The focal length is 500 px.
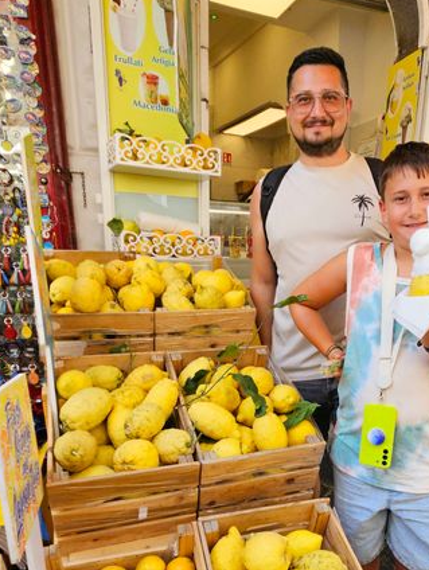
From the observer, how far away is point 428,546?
1.42 meters

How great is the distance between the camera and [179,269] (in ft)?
7.67

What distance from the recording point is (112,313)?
1840 mm

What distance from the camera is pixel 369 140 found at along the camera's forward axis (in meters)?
6.03

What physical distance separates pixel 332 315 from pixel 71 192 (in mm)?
2045

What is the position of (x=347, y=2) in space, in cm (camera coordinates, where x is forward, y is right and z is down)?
(576, 140, -275)

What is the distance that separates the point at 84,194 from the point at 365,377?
254cm

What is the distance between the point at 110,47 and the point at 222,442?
2.66 metres

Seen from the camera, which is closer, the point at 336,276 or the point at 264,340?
the point at 336,276

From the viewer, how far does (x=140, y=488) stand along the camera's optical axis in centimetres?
126

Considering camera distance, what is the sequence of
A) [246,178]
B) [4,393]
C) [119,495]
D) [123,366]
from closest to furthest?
[4,393] → [119,495] → [123,366] → [246,178]

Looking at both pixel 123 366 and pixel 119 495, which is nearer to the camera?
pixel 119 495

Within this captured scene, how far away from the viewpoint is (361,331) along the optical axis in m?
1.50

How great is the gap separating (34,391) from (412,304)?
2.89 metres

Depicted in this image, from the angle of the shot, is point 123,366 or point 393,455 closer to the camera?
point 393,455

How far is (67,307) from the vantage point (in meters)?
1.87

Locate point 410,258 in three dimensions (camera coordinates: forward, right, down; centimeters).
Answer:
(144, 57, -6)

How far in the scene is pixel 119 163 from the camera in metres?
3.20

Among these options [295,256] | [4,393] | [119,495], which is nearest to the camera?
[4,393]

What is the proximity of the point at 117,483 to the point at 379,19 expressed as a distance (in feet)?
21.6

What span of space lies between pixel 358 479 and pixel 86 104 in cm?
288

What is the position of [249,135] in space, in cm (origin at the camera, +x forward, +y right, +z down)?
(1140, 81, -293)

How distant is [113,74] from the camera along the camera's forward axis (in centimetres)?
333
